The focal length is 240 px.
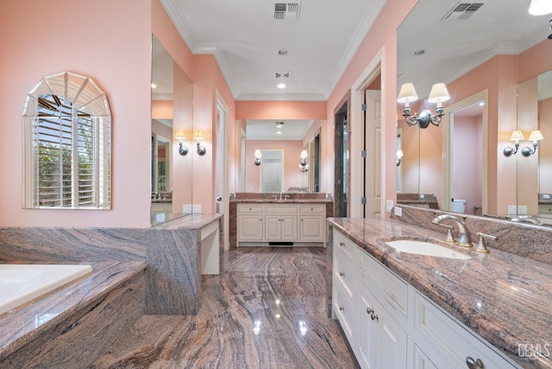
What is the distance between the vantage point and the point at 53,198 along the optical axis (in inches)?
78.0

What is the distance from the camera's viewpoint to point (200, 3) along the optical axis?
2244 millimetres

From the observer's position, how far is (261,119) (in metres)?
4.49

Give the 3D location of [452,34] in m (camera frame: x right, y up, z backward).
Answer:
(1.04, 0.88, -1.40)

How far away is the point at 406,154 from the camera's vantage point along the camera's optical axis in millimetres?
1901

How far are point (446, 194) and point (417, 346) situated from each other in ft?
3.43

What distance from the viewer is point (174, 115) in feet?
8.20

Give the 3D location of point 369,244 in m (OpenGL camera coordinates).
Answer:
(0.46, -0.29, -1.16)

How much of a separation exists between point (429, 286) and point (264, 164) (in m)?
4.10

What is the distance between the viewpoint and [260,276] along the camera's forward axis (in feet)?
9.51

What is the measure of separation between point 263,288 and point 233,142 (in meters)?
2.57

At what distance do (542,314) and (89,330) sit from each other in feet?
6.57

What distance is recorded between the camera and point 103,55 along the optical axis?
194cm

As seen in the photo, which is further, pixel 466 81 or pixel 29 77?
pixel 29 77

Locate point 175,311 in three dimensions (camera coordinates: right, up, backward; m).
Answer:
(-0.86, -1.08, -2.04)

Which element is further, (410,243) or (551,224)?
(410,243)

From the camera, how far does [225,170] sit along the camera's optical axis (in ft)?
12.4

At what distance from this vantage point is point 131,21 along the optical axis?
1936 millimetres

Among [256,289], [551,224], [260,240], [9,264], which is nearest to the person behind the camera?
[551,224]

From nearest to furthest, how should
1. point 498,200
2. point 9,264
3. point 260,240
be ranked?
point 498,200 < point 9,264 < point 260,240

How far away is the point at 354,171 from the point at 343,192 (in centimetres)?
110

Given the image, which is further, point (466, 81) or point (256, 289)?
point (256, 289)

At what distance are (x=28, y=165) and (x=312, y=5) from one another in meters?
2.85
